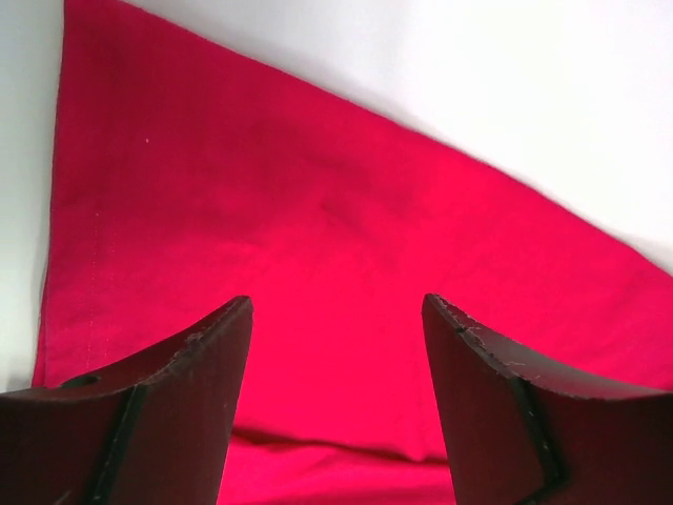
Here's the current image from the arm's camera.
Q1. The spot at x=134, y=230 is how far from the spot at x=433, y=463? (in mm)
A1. Approximately 223 millimetres.

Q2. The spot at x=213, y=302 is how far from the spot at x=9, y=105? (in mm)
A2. Approximately 101 millimetres.

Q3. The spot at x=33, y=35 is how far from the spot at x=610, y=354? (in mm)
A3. Approximately 320 millimetres.

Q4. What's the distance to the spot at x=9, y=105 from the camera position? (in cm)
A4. Close to 13.4 centimetres.

